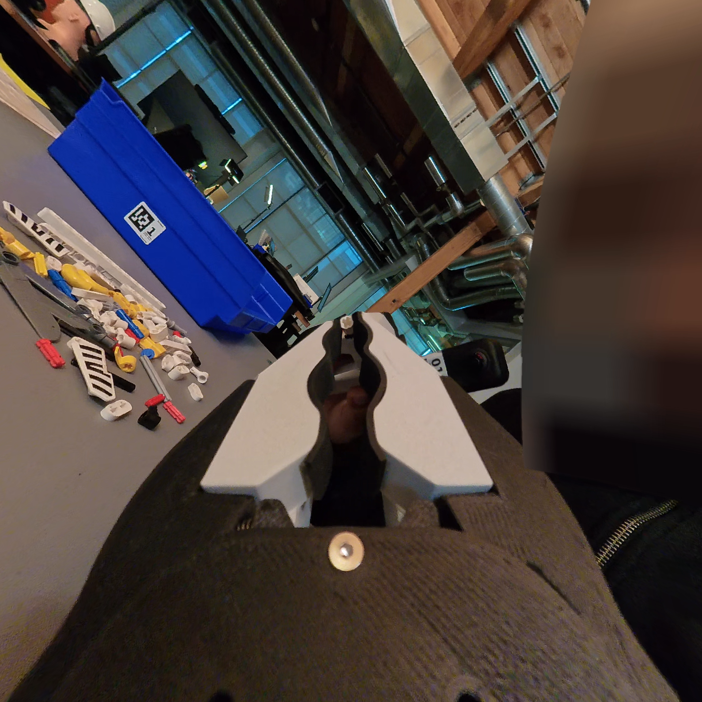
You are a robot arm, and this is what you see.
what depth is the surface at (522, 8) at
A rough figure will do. 210 cm
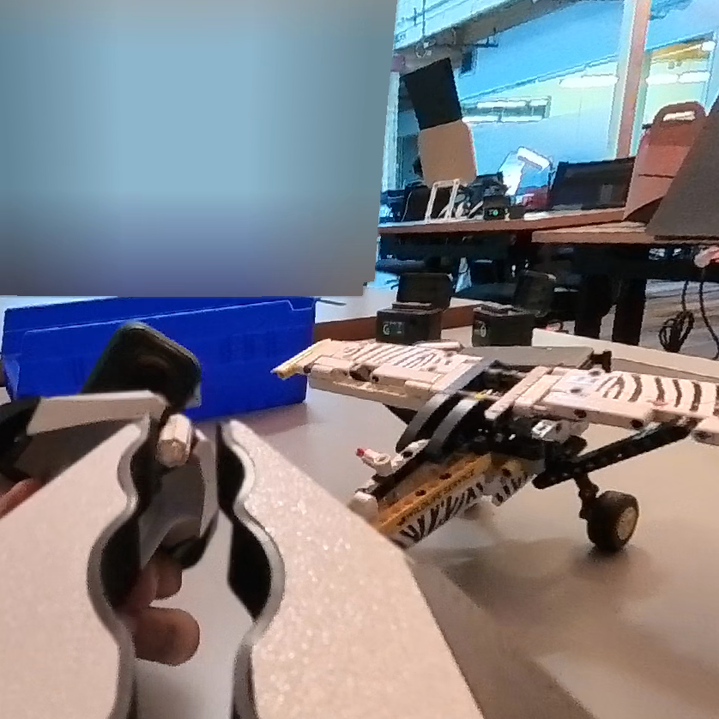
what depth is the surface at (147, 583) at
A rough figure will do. 22 cm
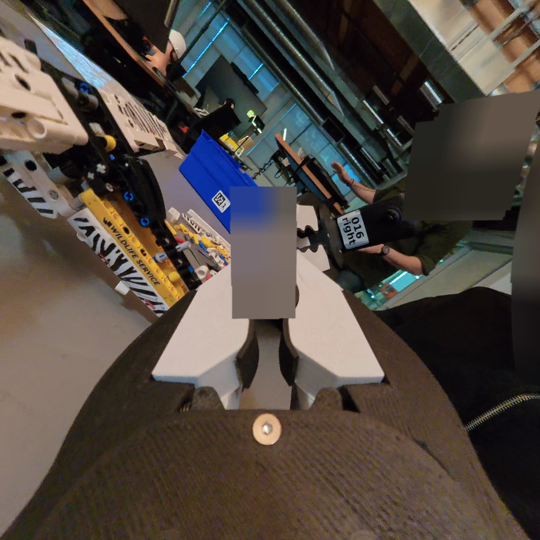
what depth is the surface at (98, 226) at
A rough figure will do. 14 cm
